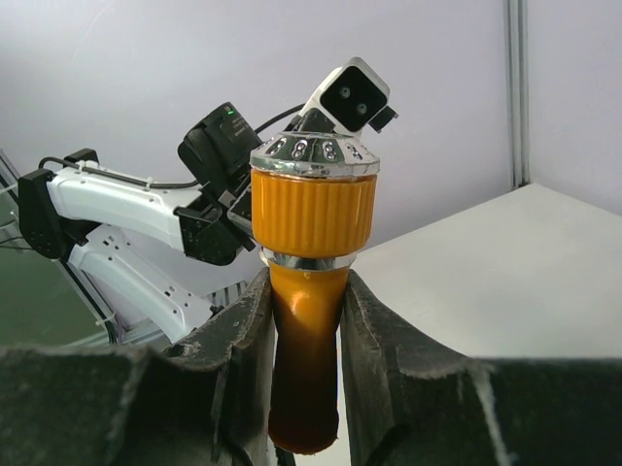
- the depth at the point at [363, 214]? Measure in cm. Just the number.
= 10.9
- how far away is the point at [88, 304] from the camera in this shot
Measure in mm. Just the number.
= 787
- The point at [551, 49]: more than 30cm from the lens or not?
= Yes.
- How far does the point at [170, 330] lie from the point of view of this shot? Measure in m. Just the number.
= 0.515
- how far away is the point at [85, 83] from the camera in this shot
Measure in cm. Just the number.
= 64.1
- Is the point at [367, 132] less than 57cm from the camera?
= No.
